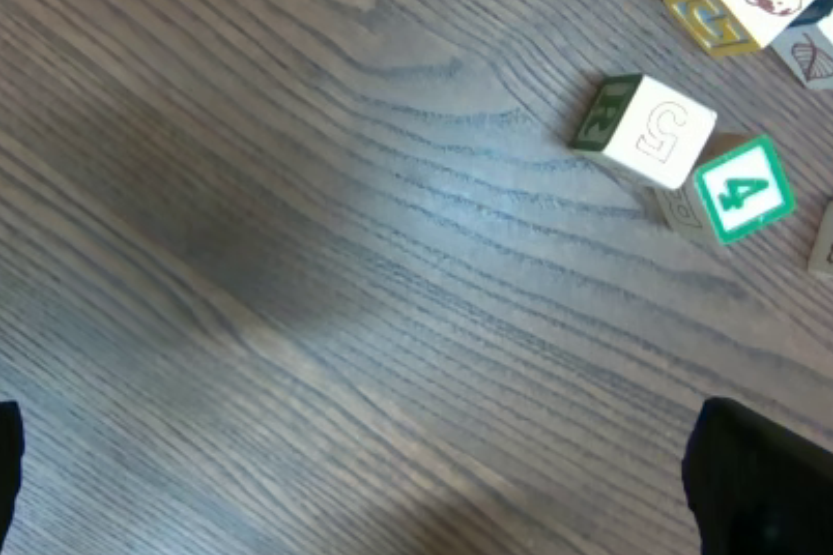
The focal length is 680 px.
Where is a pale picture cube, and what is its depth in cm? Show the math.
Position in the image: (645, 131)
Endpoints: (594, 104), (697, 156)
Size in pixels = √((697 − 594)² + (156 − 104)²) = 115 px
True size ≈ 3.9 cm
Distance = focal length × true size ÷ size in pixels = 680 × 3.9 ÷ 115 = 23.1 cm
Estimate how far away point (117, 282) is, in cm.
25.1
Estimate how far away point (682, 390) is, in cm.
26.9
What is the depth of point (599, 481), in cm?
27.1
